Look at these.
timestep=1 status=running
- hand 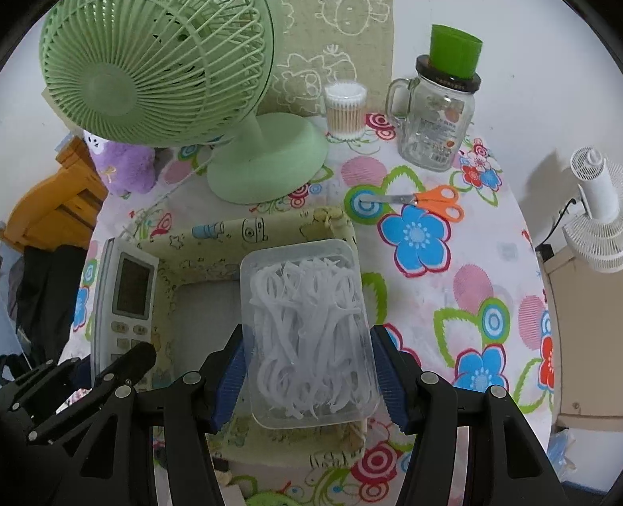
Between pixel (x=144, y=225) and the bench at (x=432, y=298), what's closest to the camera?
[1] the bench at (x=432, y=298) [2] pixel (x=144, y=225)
1

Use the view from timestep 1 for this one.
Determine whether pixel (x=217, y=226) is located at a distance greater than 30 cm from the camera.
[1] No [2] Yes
1

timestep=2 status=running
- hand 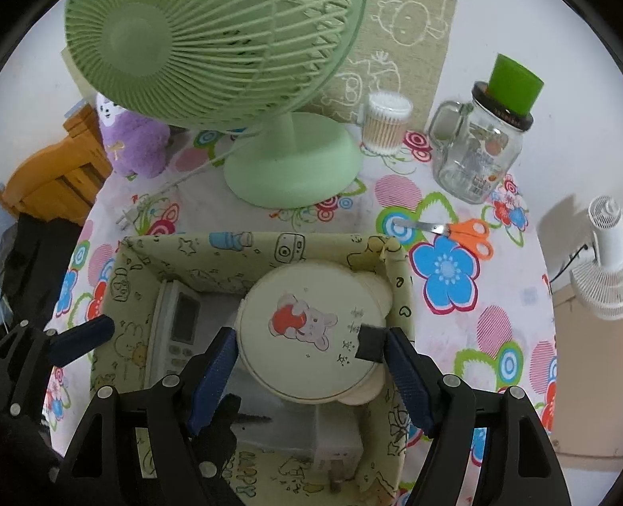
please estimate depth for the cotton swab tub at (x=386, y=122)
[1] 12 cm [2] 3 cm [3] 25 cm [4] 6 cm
3

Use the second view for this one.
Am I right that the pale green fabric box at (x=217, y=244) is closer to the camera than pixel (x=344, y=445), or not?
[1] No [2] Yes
1

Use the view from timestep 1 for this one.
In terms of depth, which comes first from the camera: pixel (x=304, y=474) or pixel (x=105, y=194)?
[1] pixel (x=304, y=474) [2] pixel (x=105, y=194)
1

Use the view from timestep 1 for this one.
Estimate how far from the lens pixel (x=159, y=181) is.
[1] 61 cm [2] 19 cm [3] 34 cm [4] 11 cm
3

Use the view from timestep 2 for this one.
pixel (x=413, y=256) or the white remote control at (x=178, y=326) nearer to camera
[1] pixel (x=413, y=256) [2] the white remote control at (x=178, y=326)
2

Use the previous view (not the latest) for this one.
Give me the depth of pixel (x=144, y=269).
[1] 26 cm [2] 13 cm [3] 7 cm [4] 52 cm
2

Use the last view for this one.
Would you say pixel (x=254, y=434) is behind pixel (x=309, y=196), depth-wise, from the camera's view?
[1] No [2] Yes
1

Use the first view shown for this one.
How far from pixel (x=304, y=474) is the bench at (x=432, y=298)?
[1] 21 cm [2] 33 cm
1

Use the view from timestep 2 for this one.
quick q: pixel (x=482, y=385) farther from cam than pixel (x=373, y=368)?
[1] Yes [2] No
1

